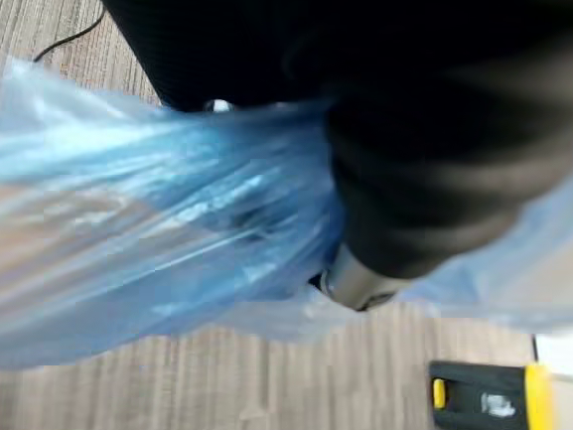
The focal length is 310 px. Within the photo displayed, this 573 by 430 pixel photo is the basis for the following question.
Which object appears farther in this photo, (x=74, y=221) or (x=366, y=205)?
(x=74, y=221)

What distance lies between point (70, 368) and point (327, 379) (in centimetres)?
62.3

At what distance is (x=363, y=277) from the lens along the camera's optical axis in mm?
87

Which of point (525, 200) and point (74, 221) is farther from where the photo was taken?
point (74, 221)

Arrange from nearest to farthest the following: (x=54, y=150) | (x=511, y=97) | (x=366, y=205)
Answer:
(x=511, y=97) → (x=366, y=205) → (x=54, y=150)

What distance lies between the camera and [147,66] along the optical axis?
8.3 centimetres

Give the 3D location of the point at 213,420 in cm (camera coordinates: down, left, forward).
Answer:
(43.8, 15.6, 64.0)

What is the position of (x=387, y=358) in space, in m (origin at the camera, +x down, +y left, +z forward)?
(0.503, -0.356, 1.040)

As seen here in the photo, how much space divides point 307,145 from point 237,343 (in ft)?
2.337

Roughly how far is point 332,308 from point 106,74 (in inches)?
27.64

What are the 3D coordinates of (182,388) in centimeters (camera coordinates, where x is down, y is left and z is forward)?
(34.9, 20.9, 61.2)

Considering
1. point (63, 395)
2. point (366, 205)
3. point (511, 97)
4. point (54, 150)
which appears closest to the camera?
point (511, 97)

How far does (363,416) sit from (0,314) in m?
1.062

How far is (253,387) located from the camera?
71.5 centimetres

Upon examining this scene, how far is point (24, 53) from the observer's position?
1.838 ft

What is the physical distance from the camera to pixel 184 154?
0.087 meters

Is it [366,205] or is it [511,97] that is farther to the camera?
[366,205]

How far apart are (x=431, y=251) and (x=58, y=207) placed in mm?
106

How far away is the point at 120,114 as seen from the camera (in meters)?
0.095

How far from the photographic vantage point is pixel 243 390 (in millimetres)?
699

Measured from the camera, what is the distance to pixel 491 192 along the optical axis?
0.053 m

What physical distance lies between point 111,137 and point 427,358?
1424 mm

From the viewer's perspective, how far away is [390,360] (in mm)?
1045
